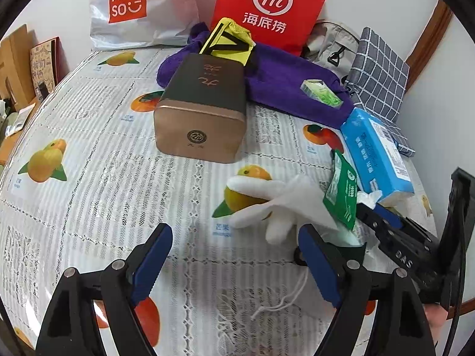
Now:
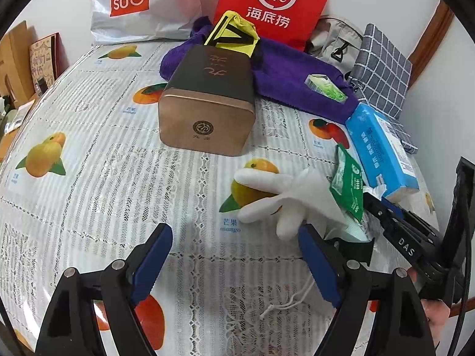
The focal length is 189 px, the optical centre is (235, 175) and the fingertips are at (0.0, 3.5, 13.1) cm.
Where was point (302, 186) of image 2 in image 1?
[294, 192]
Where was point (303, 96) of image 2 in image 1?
[298, 102]
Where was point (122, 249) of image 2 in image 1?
[120, 252]
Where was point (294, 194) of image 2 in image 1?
[285, 200]
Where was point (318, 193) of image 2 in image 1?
[310, 199]
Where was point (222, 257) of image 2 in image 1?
[214, 260]
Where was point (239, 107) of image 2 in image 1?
[230, 117]
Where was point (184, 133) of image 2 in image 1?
[179, 141]
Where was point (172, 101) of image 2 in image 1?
[167, 112]
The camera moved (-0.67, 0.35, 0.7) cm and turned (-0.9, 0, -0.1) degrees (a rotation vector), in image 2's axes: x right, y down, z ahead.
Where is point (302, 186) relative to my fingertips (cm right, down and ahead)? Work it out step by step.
Match in image 1: (294, 192)
Lens distortion: too large to triangulate
Depth ≈ 14.2 cm
Right of the camera ≈ 5.3 cm
Down from the camera ≈ 0.8 cm
From the fingertips = (right, down, depth) - fingertips = (5.3, 0.8, 14.2) - (0.0, 3.5, 13.1) = (5.3, -2.7, 1.1) cm
Between the fingers? no
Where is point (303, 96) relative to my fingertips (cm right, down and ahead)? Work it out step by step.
Match in image 1: (298, 102)
Lens distortion: too large to triangulate
Depth ≈ 24.9 cm
Right of the camera ≈ 10.0 cm
Down from the camera ≈ -11.7 cm
From the fingertips = (right, down, depth) - fingertips = (10.0, -11.7, 24.9) - (0.0, 3.5, 13.1) = (10.0, -15.2, 11.8) cm
Between the fingers? no
